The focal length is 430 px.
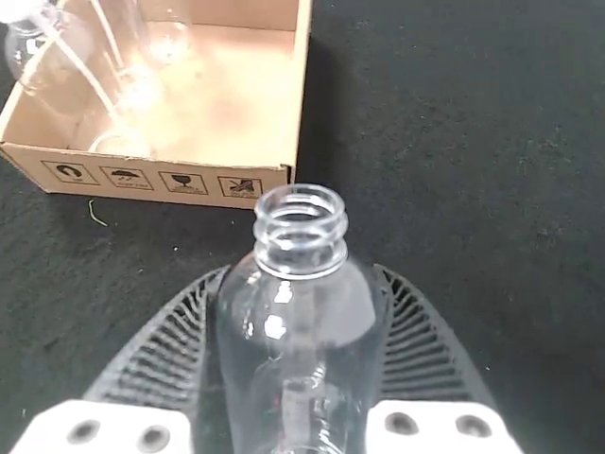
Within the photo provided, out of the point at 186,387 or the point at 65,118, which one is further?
the point at 65,118

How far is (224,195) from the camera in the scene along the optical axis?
24.1 cm

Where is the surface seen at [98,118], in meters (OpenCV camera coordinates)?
(-0.133, -0.070, 0.288)

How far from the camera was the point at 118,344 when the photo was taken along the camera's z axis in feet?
0.740

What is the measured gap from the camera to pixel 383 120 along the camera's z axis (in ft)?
0.948

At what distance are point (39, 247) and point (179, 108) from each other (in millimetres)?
123

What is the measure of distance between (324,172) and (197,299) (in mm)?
156

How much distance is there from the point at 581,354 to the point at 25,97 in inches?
13.02

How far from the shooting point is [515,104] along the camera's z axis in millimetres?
294

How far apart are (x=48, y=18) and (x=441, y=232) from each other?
0.226 metres

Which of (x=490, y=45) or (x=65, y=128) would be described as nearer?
(x=65, y=128)

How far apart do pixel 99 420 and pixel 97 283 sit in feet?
0.549

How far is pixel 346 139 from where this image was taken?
28.2cm

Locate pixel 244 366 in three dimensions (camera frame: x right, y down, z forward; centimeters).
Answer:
(-1.5, 4.2, 12.4)

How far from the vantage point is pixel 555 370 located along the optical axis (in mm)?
221

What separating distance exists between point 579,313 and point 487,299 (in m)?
0.050

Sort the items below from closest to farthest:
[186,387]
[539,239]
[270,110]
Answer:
[186,387], [539,239], [270,110]

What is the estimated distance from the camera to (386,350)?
0.363ft

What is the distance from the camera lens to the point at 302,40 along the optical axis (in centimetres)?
25.4

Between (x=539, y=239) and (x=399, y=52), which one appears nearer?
(x=539, y=239)

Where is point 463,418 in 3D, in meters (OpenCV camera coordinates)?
(0.034, 0.040, 0.089)

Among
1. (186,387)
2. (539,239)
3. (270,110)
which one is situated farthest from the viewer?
(270,110)

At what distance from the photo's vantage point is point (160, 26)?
32.2 centimetres
